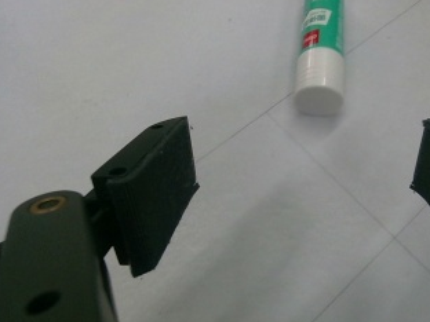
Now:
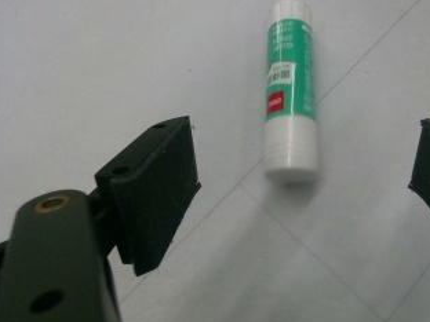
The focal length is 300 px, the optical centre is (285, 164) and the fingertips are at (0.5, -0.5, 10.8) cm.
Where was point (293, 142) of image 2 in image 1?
[324, 68]
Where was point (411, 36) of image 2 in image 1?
[428, 14]
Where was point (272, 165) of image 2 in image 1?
[304, 85]
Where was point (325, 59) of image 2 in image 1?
[353, 24]
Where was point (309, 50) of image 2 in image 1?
[342, 5]
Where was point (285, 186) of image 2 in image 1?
[309, 117]
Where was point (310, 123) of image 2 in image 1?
[339, 57]
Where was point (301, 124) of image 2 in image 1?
[332, 56]
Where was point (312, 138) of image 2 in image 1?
[340, 68]
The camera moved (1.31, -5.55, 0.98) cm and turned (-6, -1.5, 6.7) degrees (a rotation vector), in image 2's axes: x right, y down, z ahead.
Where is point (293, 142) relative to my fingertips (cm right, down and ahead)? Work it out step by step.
In image 1: (324, 68)
Lens distortion: small
Corrected for the turn = (324, 68) rotated by (6, 1.5, -6.7) degrees = (320, 27)
Parallax in y = 27 - 142 = -115 px
Pixels from centre = 27 - 164 = -137 px
Depth = (focal length × move down - pixels from centre × move ahead) / parallax = (300 × (-5.55) - (-137) × 0.98) / (-115) = (-1665 - (-134.26)) / (-115) = -1530.74 / (-115) = 13.3 cm
Right of the camera = (x - centre x) × depth / focal length = (293 - 285) × 13.3 / 300 = 0.4 cm
Down from the camera = (y - centre y) × depth / focal length = (142 - 164) × 13.3 / 300 = -1.0 cm
Offset = (right, down, depth) - fingertips = (0.4, -1.0, 13.3) - (0.5, -0.5, 10.8) = (-0.1, -0.5, 2.5) cm
Is that point where the fingertips would close? no
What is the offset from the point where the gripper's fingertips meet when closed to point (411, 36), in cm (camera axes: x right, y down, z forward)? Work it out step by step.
In image 1: (428, 14)
Lens distortion: small
Corrected for the turn = (428, 14) rotated by (6, 1.5, -6.7) degrees = (425, -48)
Parallax in y = -48 - 36 = -84 px
Pixels from centre = -48 - 164 = -212 px
Depth = (focal length × move down - pixels from centre × move ahead) / parallax = (300 × (-5.55) - (-212) × 0.98) / (-84) = (-1665 - (-207.76)) / (-84) = -1457.24 / (-84) = 17.3 cm
Right of the camera = (x - centre x) × depth / focal length = (411 - 285) × 17.3 / 300 = 7.3 cm
Down from the camera = (y - centre y) × depth / focal length = (36 - 164) × 17.3 / 300 = -7.4 cm
Offset = (right, down, depth) - fingertips = (7.3, -7.4, 17.3) - (0.5, -0.5, 10.8) = (6.8, -6.9, 6.5) cm
Is that point where the fingertips would close? no
